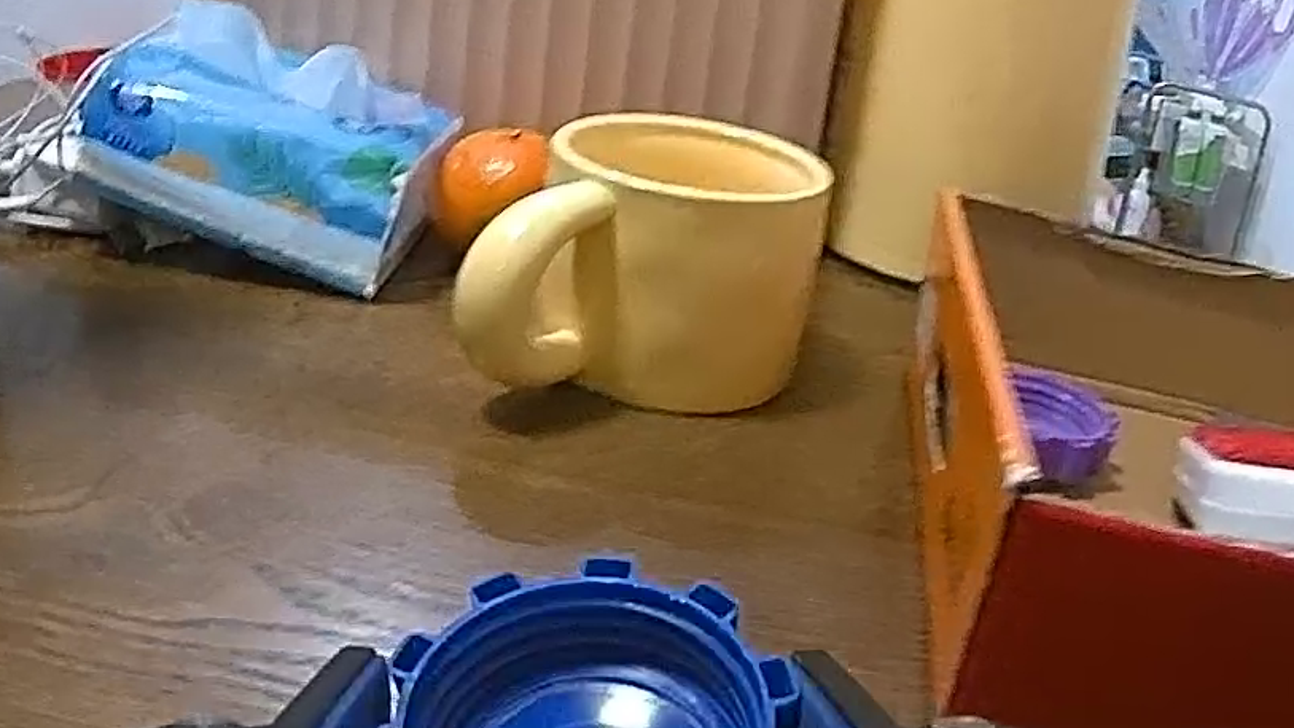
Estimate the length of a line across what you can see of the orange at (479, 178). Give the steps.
Real size: about 5.5 cm
Endpoints: (432, 218), (537, 132)
Size in the image = sqrt((537 - 432)^2 + (218 - 132)^2) = 136 px
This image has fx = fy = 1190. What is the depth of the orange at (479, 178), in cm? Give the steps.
Distance = focal length * real size / size in the image = 1190 * 5.5 / 136 = 48.1 cm
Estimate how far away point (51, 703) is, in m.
0.237
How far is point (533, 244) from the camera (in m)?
0.348
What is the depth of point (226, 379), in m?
0.380
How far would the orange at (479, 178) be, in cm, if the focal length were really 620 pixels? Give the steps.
Distance = focal length * real size / size in the image = 620 * 5.5 / 136 = 25.1 cm
